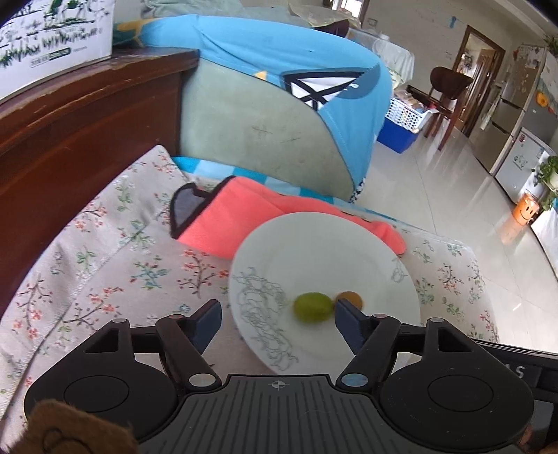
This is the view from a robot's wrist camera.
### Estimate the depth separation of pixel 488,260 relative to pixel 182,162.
63cm

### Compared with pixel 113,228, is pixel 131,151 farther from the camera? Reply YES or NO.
YES

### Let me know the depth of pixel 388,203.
108cm

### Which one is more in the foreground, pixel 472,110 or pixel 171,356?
pixel 171,356

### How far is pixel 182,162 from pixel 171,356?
36cm

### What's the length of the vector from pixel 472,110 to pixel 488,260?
389cm

